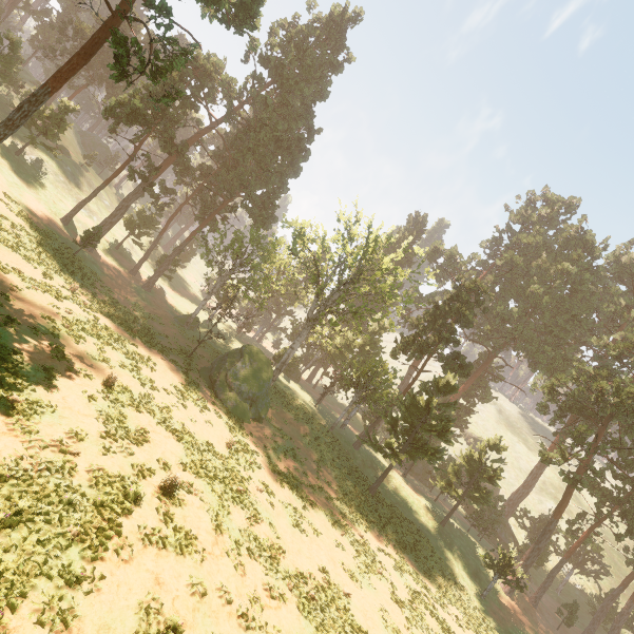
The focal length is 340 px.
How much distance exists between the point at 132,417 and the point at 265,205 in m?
31.2

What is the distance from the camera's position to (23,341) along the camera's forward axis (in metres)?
14.7

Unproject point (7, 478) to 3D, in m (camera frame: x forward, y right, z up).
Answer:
(9.01, -8.31, -4.33)

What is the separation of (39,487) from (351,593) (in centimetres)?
1608

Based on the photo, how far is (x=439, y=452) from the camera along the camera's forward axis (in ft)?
103

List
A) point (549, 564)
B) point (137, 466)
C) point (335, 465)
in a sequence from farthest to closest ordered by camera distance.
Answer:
point (549, 564) → point (335, 465) → point (137, 466)

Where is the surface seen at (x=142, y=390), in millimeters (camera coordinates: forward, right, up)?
(19104, -9911, -4181)

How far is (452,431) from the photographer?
105ft

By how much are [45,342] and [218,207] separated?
98.0ft

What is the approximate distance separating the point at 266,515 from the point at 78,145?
79161 millimetres

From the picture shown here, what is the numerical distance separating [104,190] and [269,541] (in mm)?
65102

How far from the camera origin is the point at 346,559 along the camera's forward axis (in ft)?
68.1

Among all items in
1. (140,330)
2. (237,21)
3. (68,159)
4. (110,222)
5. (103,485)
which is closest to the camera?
(103,485)

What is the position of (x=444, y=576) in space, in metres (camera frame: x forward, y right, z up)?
(29.79, 10.97, -22.35)

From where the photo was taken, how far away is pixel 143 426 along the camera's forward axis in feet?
53.0

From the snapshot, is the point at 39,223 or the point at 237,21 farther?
the point at 39,223

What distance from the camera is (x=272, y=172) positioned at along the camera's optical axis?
123 feet

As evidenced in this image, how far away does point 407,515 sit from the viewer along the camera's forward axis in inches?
1365

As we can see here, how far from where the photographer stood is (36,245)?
25822 mm

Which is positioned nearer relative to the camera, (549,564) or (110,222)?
(110,222)

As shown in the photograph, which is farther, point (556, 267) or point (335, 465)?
point (556, 267)

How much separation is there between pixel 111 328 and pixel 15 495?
16234 millimetres

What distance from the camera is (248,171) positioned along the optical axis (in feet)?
141
